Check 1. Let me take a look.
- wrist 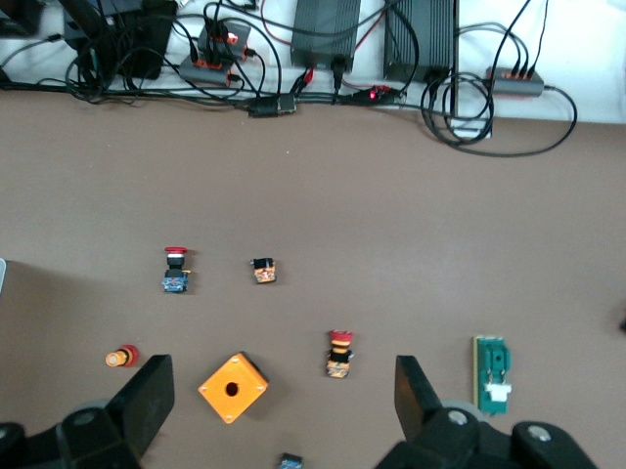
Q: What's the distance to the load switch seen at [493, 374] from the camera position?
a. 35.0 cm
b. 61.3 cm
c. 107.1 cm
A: b
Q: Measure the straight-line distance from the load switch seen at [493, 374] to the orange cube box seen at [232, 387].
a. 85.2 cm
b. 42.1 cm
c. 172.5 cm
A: b
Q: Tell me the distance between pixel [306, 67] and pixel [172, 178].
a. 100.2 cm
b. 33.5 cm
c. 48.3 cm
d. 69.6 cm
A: b
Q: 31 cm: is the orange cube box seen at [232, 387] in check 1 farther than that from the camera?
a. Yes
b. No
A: a
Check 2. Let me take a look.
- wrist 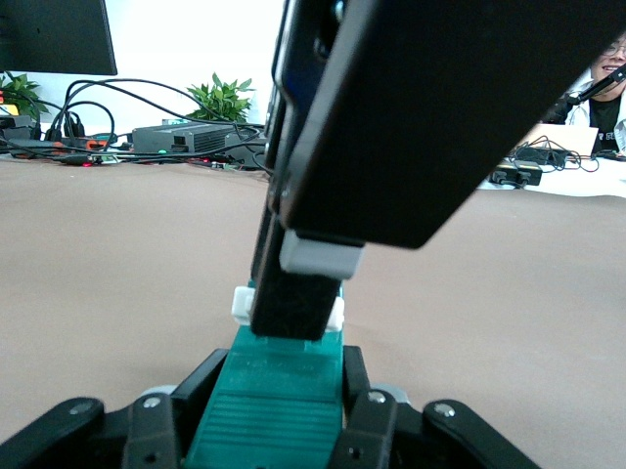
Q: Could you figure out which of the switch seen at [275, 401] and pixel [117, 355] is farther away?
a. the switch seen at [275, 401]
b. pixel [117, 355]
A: b
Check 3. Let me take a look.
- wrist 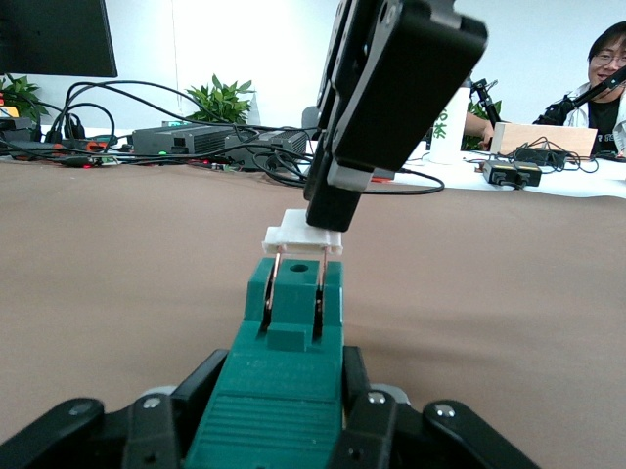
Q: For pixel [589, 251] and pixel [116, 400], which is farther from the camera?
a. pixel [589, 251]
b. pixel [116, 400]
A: a
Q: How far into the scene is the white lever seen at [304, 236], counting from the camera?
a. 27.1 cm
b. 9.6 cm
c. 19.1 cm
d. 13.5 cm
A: c
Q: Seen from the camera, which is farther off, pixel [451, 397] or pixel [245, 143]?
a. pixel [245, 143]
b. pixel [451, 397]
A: a
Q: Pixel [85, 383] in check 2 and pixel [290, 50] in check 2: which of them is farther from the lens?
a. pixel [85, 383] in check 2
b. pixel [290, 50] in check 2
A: a
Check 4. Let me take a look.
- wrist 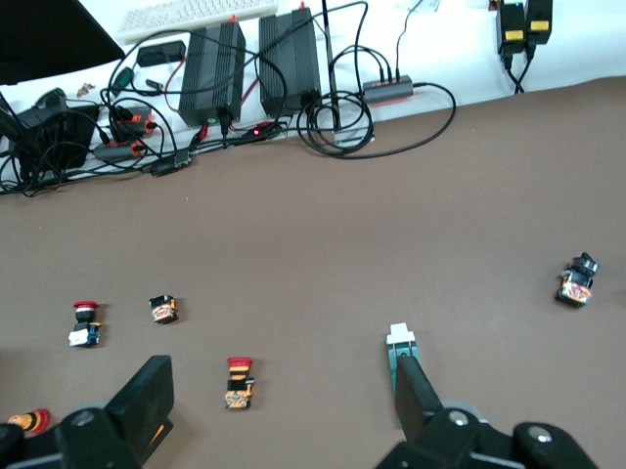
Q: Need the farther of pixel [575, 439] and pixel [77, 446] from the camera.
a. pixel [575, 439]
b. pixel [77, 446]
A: a
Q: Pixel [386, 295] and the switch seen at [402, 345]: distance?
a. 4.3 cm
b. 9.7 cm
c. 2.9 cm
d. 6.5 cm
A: b
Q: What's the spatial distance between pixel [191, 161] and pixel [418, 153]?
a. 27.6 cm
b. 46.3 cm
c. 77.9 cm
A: b
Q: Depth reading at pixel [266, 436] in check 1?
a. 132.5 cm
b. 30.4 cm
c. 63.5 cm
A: c
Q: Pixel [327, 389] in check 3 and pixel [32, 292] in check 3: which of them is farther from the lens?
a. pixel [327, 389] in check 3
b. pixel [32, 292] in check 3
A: b
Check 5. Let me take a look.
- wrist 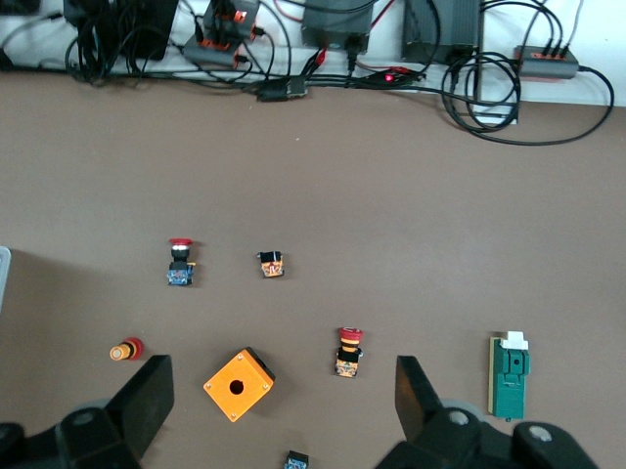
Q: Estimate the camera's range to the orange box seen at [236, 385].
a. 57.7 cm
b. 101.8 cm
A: a
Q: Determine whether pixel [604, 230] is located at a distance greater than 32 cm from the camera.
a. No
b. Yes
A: b
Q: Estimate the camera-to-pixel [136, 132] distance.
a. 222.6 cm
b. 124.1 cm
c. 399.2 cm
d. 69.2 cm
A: d
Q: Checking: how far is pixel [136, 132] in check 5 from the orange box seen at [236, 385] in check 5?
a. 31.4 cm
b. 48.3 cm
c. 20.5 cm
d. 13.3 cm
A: b
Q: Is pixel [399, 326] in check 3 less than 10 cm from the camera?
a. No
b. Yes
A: a
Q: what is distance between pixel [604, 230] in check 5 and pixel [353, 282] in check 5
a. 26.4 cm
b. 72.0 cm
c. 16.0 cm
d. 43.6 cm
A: d
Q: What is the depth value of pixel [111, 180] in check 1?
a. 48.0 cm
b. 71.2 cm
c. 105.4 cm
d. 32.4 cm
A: b
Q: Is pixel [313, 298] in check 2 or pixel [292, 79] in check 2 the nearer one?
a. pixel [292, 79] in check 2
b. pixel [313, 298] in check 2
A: a
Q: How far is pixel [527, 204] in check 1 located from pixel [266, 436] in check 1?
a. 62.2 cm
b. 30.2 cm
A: a
